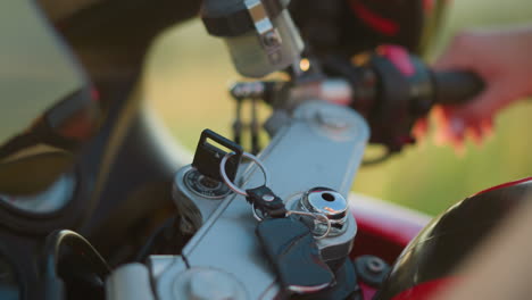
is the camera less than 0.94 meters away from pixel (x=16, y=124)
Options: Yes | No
Yes
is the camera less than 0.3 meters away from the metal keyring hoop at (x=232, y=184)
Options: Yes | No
No
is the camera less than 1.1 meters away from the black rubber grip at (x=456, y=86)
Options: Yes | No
Yes
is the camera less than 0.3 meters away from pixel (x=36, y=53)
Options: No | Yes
No
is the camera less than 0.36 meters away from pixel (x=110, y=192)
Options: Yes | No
No
